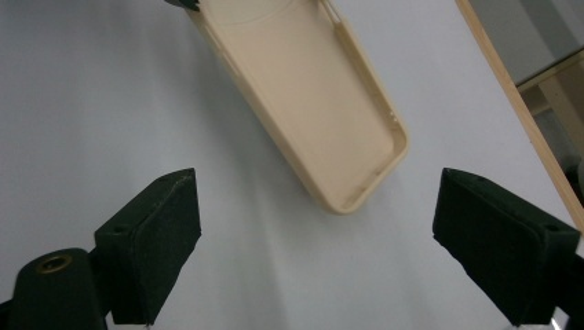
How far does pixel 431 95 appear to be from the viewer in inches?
12.13

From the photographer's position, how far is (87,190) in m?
0.146

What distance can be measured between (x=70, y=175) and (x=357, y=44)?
17.1cm

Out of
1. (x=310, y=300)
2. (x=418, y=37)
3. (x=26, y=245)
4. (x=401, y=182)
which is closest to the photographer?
(x=26, y=245)

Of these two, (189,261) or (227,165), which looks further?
(227,165)

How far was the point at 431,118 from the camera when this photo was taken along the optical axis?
29.2 centimetres

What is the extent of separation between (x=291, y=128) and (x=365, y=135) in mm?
52

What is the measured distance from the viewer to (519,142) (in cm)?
35.0

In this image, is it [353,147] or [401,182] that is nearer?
[353,147]

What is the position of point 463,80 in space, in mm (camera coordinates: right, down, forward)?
(202, -99, 348)

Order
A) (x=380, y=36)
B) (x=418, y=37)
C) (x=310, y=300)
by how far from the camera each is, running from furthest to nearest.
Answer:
(x=418, y=37) → (x=380, y=36) → (x=310, y=300)

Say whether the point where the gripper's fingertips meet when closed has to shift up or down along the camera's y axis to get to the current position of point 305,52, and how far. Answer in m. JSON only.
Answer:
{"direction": "up", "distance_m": 0.071}

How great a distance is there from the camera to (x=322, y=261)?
184 mm

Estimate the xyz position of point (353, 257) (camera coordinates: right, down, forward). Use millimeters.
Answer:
(40, 61, 195)

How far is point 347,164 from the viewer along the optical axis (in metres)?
0.176

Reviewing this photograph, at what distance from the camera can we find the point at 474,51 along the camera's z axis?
1.278 ft

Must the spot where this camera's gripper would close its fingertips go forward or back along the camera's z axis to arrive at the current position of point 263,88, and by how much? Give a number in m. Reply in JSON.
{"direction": "forward", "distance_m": 0.044}

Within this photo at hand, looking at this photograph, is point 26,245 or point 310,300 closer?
point 26,245

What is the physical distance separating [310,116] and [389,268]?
0.388 ft

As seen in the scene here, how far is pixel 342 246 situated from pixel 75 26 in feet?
0.689

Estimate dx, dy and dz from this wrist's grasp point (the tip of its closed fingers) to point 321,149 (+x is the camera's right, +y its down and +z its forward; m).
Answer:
(0.008, -0.015, 0.057)

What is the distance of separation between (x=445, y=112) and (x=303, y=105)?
8.14 inches

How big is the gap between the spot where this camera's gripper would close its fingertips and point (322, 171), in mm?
56

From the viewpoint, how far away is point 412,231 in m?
0.225

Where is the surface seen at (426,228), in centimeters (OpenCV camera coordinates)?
(10.5, 5.0, 23.3)

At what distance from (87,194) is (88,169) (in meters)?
0.013

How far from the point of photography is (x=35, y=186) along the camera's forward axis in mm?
137
